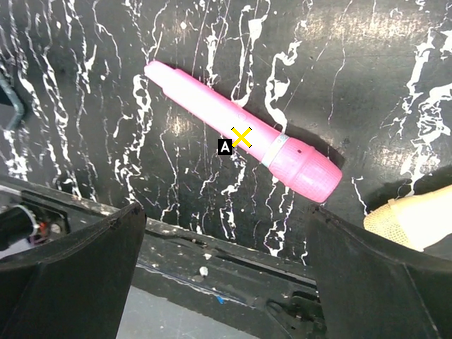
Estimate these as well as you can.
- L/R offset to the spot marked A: 0.6 inches right
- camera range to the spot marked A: 10.7 inches
